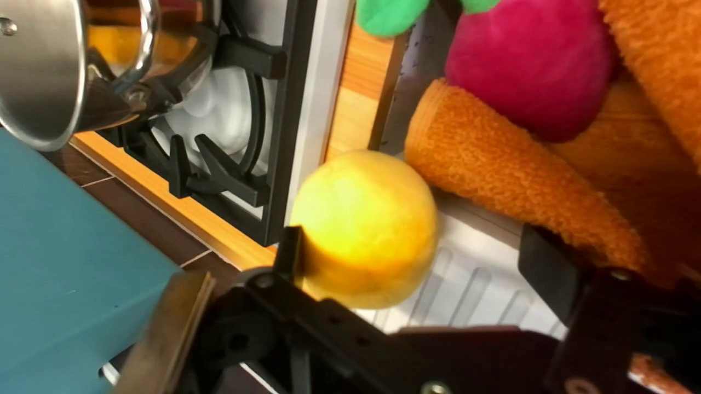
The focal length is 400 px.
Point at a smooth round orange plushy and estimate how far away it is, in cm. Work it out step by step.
Location: (367, 229)
Edges: (293, 211), (436, 249)
Apparent span = sqrt((436 - 293)^2 + (249 - 211)^2) = 148 px
Physical span ≈ 5.6 cm
Depth = focal length * physical span / apparent span = 400 * 5.6 / 148 = 15.1 cm
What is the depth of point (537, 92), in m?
0.135
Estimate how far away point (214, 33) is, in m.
0.168
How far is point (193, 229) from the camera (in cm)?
25.9
